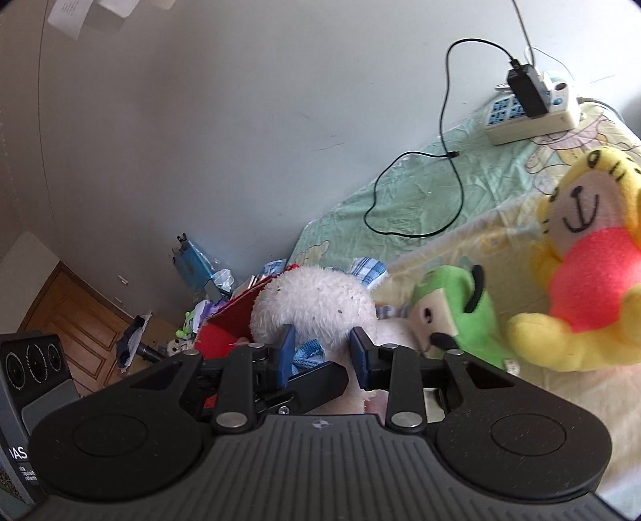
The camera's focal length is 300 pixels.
[INFO] pixel (484, 341) vs pixel (270, 47) closest: pixel (484, 341)
[INFO] the frog plush near (461, 313) depth from viewpoint: 21 centimeters
[INFO] pixel (450, 325) or pixel (424, 301) farther away: pixel (424, 301)
[INFO] viewer distance to pixel (400, 265): 41 centimeters
[INFO] pixel (507, 184) depth value: 33 centimeters
[INFO] depth to pixel (269, 380): 10 centimeters
